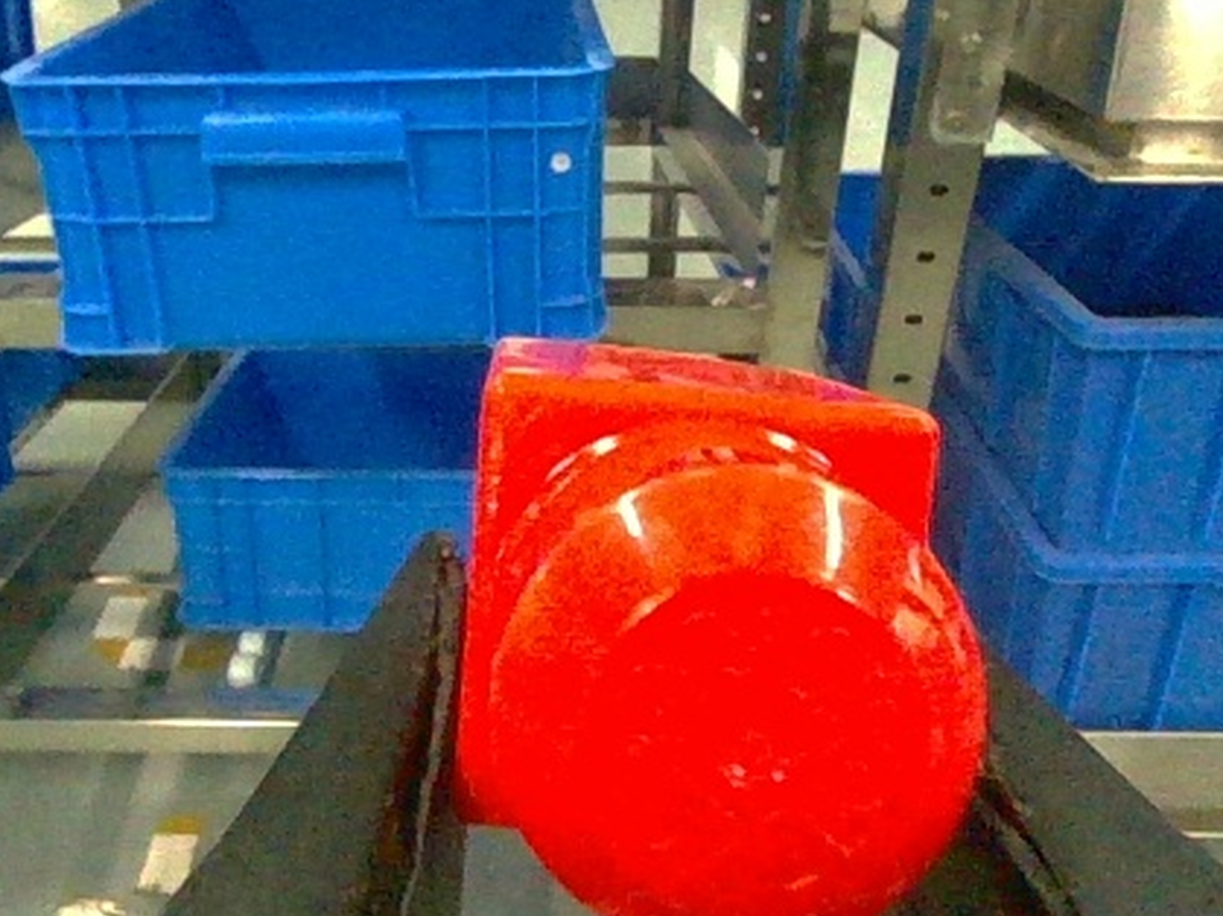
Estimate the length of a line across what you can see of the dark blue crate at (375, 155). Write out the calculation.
True size ≈ 30.5 cm
Edge pixels: (41, 164), (598, 149)
Size in pixels = sqrt((598 - 41)^2 + (164 - 149)^2) = 557 px
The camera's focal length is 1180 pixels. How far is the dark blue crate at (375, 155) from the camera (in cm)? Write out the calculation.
Distance = focal length * true size / size in pixels = 1180 * 30.5 / 557 = 64.6 cm
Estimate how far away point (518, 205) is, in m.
0.645
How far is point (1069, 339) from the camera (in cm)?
76.4
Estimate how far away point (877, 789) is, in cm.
6.3
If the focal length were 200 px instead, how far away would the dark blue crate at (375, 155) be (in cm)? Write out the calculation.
Distance = focal length * true size / size in pixels = 200 * 30.5 / 557 = 11.0 cm
